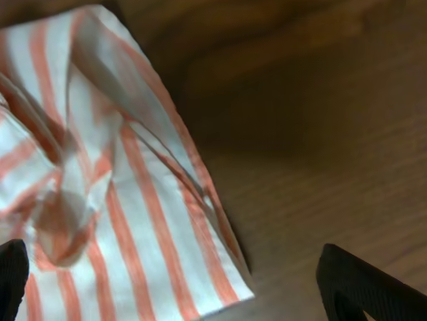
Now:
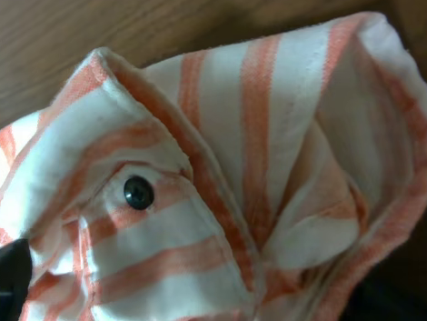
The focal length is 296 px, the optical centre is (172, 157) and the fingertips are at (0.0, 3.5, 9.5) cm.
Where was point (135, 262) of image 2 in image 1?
out of view
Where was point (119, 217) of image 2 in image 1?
out of view
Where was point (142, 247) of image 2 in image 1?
out of view
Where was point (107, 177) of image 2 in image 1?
out of view
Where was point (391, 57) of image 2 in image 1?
[117, 30]
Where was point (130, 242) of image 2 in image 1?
out of view
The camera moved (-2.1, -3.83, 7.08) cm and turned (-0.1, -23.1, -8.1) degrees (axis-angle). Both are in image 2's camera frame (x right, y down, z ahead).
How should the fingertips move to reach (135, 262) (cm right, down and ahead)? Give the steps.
In image 1: out of view, so can't triangulate
Depth ~ 9.3 cm
Right of the camera = (x - centre x) * depth / focal length = (135 - 172) * 9.3 / 296 = -1.2 cm
Down from the camera = (y - centre y) * depth / focal length = (262 - 157) * 9.3 / 296 = 3.3 cm
Offset = (right, down, depth) - fingertips = (-1.2, 3.3, 9.3) - (0.0, 3.5, 9.5) = (-1.2, -0.2, -0.2) cm
Between the fingers? yes
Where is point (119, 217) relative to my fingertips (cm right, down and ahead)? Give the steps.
In image 1: out of view, so can't triangulate
Depth ~ 9.5 cm
Right of the camera = (x - centre x) * depth / focal length = (119 - 172) * 9.5 / 296 = -1.7 cm
Down from the camera = (y - centre y) * depth / focal length = (217 - 157) * 9.5 / 296 = 1.9 cm
Offset = (right, down, depth) - fingertips = (-1.7, 1.9, 9.5) - (0.0, 3.5, 9.5) = (-1.7, -1.6, 0.0) cm
Between the fingers? maybe
